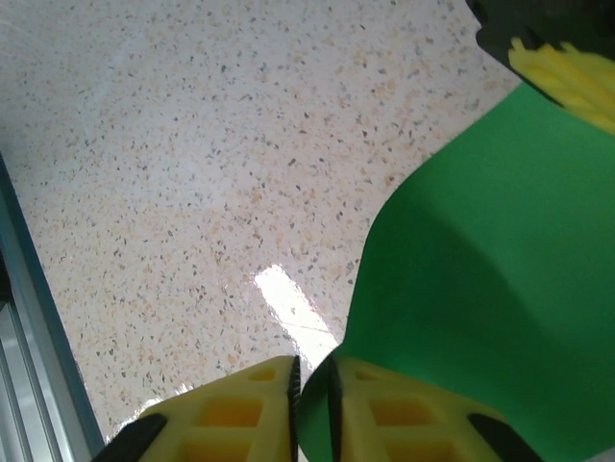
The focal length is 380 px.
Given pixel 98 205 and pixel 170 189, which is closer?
pixel 170 189

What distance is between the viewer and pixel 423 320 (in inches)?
5.29

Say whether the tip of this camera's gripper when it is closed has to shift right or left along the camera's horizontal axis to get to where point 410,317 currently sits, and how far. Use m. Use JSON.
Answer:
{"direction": "right", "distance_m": 0.036}

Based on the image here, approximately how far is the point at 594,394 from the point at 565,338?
16 millimetres

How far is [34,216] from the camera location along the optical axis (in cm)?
28.2

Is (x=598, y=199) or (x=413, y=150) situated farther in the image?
(x=413, y=150)

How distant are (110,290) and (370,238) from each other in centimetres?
16.6

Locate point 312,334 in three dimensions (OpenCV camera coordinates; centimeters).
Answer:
(0.2, 4.1, 15.7)

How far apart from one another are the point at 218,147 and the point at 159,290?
3.29 inches

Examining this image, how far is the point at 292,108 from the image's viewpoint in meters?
0.175

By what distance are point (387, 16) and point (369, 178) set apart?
0.069 m

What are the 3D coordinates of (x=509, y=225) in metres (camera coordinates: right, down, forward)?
(0.066, -0.003, 0.124)

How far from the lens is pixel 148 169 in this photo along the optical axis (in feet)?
0.727

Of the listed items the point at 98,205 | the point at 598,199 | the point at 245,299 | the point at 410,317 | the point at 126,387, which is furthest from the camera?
the point at 98,205

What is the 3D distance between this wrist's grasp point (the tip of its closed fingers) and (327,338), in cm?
6.1

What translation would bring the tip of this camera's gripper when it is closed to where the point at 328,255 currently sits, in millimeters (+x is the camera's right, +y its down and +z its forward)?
(7, -26, 64)

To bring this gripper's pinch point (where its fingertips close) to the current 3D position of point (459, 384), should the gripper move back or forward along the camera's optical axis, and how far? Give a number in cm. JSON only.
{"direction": "forward", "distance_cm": 3.3}

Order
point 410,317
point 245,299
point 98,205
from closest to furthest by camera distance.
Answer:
1. point 410,317
2. point 245,299
3. point 98,205

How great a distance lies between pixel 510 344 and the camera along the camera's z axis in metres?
0.120

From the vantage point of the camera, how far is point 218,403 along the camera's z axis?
70 mm

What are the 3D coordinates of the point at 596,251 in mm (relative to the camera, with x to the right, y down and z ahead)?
(85, 5, 111)

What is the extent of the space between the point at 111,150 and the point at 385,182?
187 millimetres

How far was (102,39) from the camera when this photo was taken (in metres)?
0.264

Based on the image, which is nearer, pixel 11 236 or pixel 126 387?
pixel 126 387

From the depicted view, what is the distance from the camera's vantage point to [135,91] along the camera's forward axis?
0.777ft

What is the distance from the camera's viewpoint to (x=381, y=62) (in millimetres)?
155

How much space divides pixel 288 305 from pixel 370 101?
0.093m
